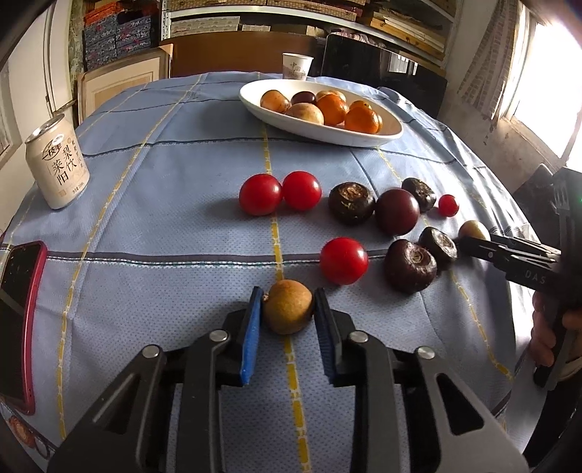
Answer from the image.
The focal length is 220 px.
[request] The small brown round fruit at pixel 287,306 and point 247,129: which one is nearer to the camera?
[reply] Closer: the small brown round fruit at pixel 287,306
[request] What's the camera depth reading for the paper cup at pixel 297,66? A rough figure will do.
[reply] Around 39 centimetres.
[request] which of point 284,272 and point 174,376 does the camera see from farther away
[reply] Point 284,272 is farther.
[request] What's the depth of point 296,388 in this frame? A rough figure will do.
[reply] Somewhere near 10 centimetres.
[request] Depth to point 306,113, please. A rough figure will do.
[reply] About 22 centimetres.
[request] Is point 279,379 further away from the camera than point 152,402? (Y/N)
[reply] Y
